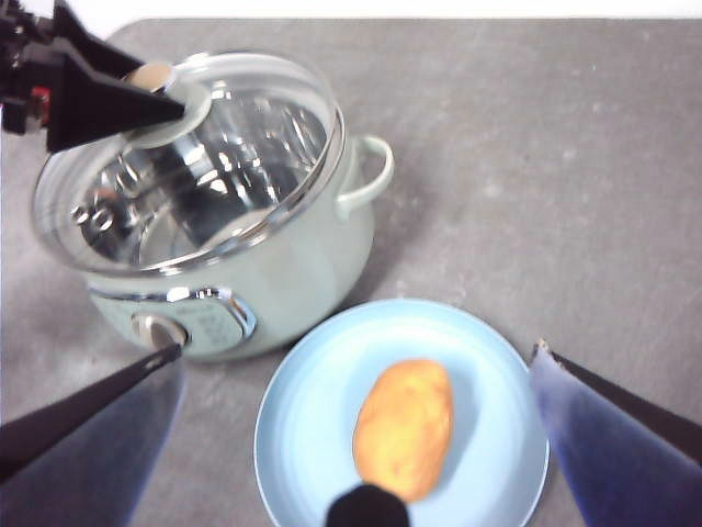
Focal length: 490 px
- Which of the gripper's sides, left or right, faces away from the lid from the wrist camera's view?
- right
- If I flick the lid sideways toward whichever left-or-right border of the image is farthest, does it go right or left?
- right
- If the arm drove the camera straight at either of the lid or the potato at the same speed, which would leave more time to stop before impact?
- the lid
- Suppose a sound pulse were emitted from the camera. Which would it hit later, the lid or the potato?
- the lid
